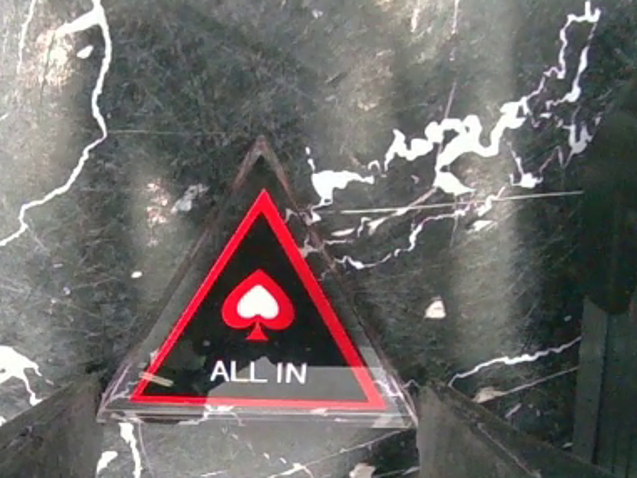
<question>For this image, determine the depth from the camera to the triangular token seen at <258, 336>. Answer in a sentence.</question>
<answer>The range from the camera to the triangular token seen at <258, 336> is 13.7 cm.</answer>
